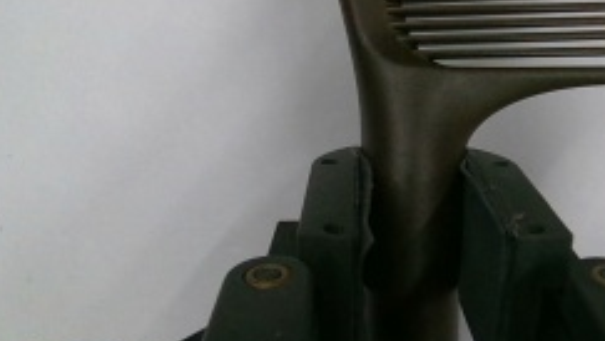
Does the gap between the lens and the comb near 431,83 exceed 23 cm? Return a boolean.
False
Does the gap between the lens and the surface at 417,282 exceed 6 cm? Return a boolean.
True
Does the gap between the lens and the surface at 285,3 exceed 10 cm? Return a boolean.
True
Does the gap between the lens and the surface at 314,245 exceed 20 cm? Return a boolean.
False
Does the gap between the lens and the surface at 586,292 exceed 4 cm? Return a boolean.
True
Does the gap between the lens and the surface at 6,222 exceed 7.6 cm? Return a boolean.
True
